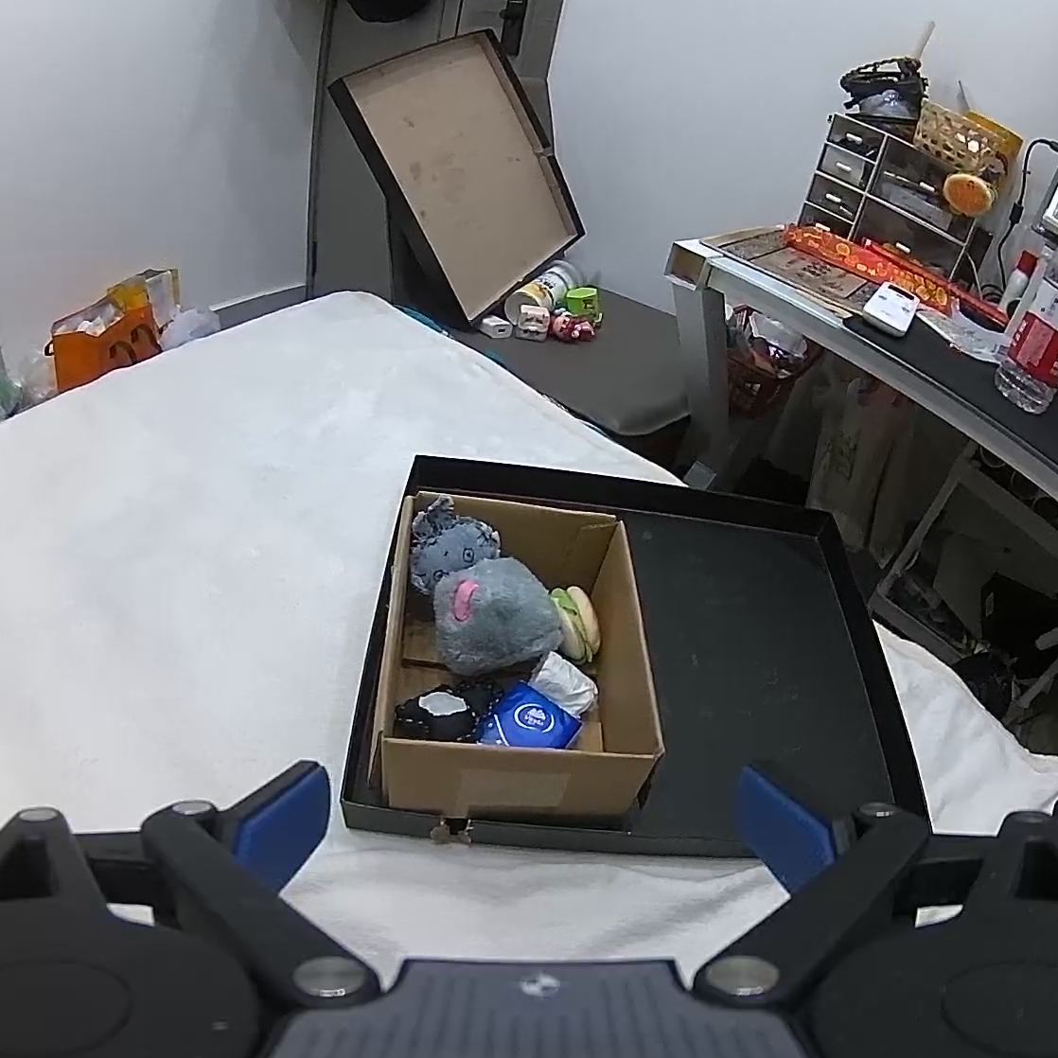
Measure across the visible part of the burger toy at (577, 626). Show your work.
Actual size ≈ 5.9 cm
Endpoints: (569, 585), (585, 664)
Apparent size = √((585 − 569)² + (664 − 585)²) = 81 px
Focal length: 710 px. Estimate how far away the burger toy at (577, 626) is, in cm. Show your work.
Distance from the camera = focal length × actual size ÷ apparent size = 710 × 5.9 ÷ 81 = 51.7 cm
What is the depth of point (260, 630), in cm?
51.0
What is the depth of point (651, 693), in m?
0.403
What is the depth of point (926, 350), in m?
0.566
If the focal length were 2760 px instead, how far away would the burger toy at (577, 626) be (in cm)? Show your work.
Distance from the camera = focal length × actual size ÷ apparent size = 2760 × 5.9 ÷ 81 = 201.0 cm
